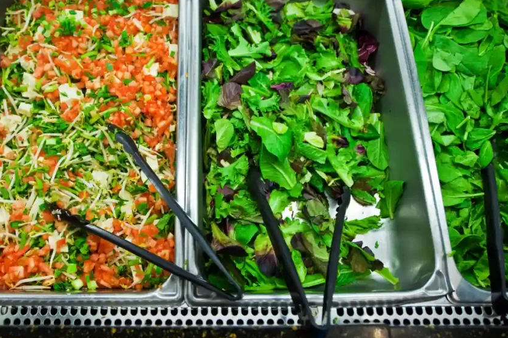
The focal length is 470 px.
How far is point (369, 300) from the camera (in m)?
0.555
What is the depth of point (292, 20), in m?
0.763
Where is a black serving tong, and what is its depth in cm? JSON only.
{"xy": [178, 212], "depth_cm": 54.3}
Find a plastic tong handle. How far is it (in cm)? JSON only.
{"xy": [133, 250], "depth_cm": 50.9}
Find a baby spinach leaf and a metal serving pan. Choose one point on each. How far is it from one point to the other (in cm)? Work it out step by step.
Baby spinach leaf: pixel (378, 149), depth ≈ 68.8 cm
Metal serving pan: pixel (396, 111), depth ≈ 68.2 cm
Gap across the image ≈ 6.0 cm
Depth gap = 68.8 - 68.2 = 0.6 cm
Straight-line distance = √(gap across the image² + depth gap²) = √(6.0² + 0.6²) = 6.0 cm
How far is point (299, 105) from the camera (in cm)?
68.0
